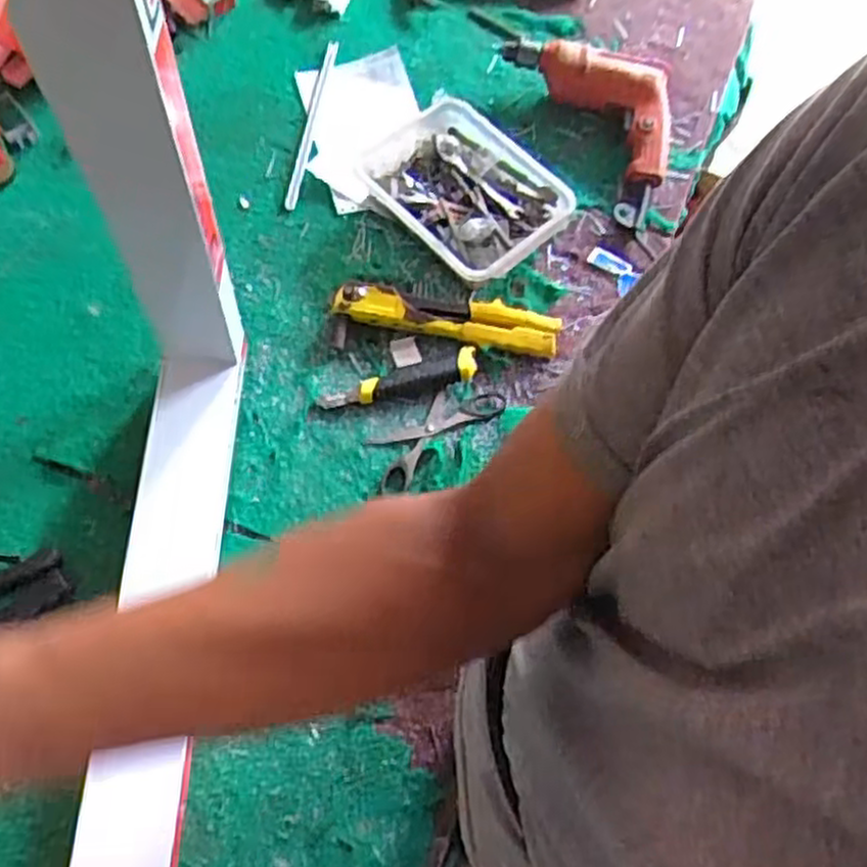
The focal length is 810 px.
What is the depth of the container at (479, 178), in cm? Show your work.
Opposite edges: (400, 127), (535, 251)
True span across the view ≈ 21.3 cm
Apparent span = sqrt((535 - 400)^2 + (251 - 127)^2) = 183 px
Distance = focal length * true span / apparent span = 810 * 21.3 / 183 = 94.3 cm
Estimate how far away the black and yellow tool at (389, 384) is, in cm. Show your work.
Opposite edges: (316, 407), (476, 353)
True span across the view ≈ 17.8 cm
Apparent span = sqrt((476 - 316)^2 + (407 - 353)^2) = 169 px
Distance = focal length * true span / apparent span = 810 * 17.8 / 169 = 85.3 cm
